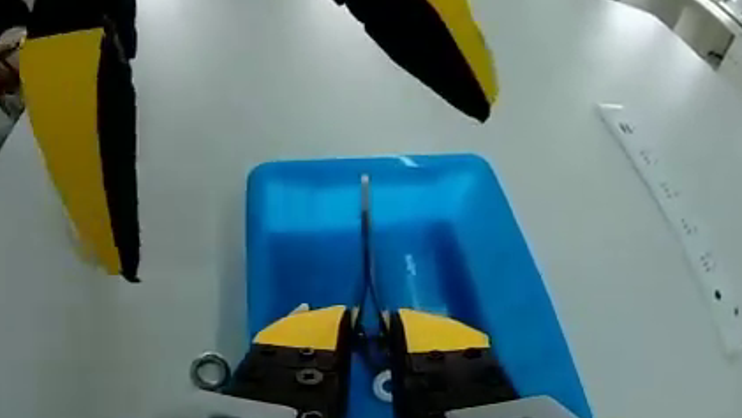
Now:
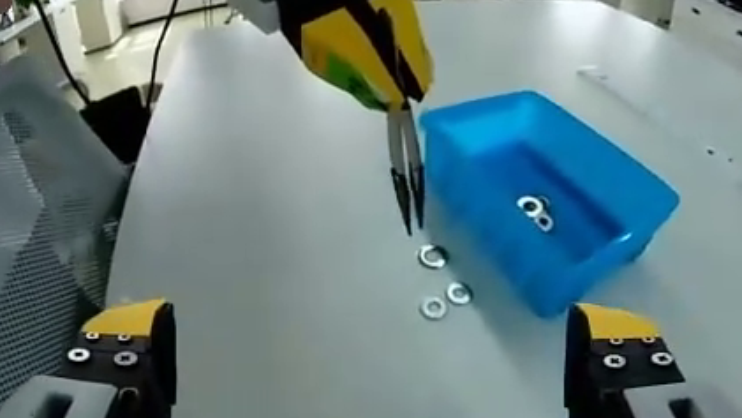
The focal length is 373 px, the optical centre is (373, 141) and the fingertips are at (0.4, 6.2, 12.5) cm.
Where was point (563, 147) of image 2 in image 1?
[483, 246]
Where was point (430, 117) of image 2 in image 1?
[260, 173]
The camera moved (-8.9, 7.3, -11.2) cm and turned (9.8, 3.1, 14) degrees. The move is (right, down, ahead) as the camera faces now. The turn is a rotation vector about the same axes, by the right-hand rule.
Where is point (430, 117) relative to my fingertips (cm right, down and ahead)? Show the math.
Match in image 1: (260, 173)
Lens distortion: small
Corrected for the turn = (260, 173) rotated by (-9.8, -3.1, -14) degrees = (253, 270)
Parallax in x = 253 − 430 = -177 px
Pixels from centre = 253 − 373 = -120 px
Depth = (focal length × move right − pixels from centre × move ahead) ÷ parallax = (373 × (-8.9) − (-120) × (-11.2)) ÷ (-177) = (-3319.7 − 1344) ÷ (-177) = -4663.7 ÷ (-177) = 26.3 cm
Right of the camera = (x − centre x) × depth ÷ focal length = (430 − 373) × 26.3 ÷ 373 = 4.0 cm
Down from the camera = (y − centre y) × depth ÷ focal length = (117 − 141) × 26.3 ÷ 373 = -1.7 cm
Offset = (right, down, depth) − fingertips = (4.0, -1.7, 26.3) − (0.4, 6.2, 12.5) = (3.6, -7.9, 13.8) cm
Would the fingertips close on that exact spot? no
